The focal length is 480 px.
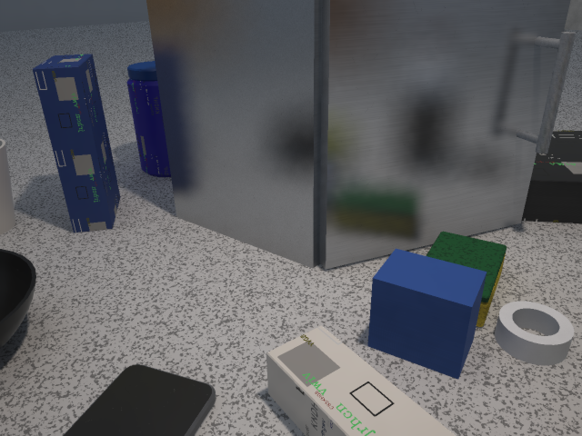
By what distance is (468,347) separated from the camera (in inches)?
13.61

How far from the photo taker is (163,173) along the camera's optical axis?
2.203 feet

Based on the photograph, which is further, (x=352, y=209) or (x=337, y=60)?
(x=352, y=209)

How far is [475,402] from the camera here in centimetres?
31.3

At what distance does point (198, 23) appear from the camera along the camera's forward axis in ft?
1.413

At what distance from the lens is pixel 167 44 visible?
46.5 centimetres

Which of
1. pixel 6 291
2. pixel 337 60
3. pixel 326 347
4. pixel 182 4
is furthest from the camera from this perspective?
pixel 182 4

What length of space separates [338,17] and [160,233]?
0.984 ft

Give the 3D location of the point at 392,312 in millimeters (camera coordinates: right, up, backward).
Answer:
(72, -67, -337)

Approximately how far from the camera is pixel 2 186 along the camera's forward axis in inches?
20.41

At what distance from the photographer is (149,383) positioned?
0.321 m

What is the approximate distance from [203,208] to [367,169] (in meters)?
0.198

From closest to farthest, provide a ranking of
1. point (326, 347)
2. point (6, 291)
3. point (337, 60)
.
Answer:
1. point (326, 347)
2. point (337, 60)
3. point (6, 291)

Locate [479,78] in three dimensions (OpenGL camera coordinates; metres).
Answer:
(0.169, 0.125, -0.427)

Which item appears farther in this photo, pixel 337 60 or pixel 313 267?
pixel 313 267

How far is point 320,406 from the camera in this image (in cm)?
26.6

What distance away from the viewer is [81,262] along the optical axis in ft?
1.565

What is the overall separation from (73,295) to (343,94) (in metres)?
0.294

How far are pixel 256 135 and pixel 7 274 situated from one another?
0.244 m

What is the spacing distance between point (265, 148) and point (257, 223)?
8.4cm

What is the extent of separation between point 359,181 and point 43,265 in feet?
1.052

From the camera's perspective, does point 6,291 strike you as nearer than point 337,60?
No

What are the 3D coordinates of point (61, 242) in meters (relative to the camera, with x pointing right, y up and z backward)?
(-0.247, -0.027, -0.514)
